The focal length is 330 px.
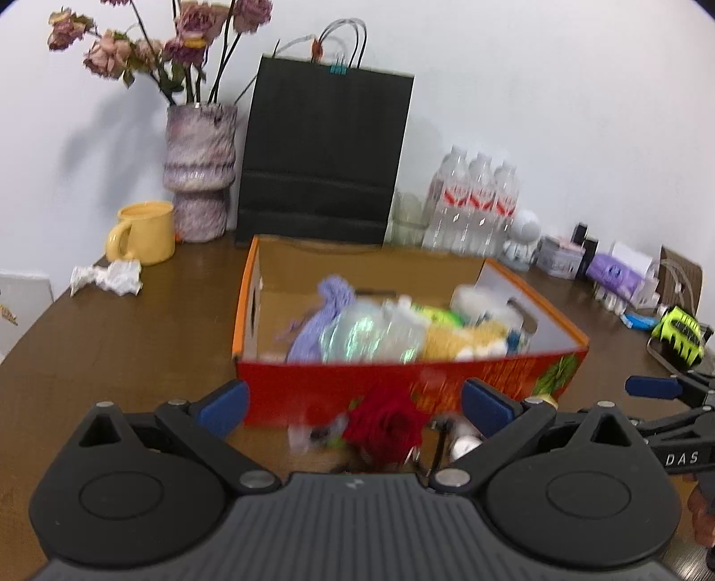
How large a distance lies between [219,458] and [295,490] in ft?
0.069

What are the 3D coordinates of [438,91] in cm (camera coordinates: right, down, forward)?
(17.0, -42.1, 56.7)

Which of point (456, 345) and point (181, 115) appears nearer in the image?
point (456, 345)

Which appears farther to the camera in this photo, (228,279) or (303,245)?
(228,279)

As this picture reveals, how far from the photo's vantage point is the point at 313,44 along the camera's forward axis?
0.443 metres

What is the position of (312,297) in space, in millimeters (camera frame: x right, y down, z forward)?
(-55, -2, 431)

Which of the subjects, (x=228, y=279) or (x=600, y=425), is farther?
(x=228, y=279)

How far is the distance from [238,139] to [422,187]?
0.384 m

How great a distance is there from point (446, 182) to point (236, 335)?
1.790ft

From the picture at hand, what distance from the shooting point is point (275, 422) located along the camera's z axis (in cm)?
23.1

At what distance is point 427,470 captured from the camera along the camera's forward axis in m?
0.220

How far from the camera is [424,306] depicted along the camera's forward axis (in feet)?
1.493

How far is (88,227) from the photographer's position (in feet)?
1.879

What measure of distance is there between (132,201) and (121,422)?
691mm

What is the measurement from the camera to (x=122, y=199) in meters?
0.565

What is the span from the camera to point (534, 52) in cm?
52.5

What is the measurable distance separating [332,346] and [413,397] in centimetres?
7.4

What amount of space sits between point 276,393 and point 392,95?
1.570 feet

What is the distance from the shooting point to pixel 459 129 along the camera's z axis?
0.611 metres

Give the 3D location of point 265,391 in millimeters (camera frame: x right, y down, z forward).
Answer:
(-60, 62, 212)

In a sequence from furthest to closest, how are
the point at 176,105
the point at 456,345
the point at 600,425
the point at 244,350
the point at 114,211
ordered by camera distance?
the point at 114,211 → the point at 176,105 → the point at 456,345 → the point at 244,350 → the point at 600,425

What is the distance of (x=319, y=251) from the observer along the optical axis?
41.4 cm

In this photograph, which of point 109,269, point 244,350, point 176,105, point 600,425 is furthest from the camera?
point 176,105
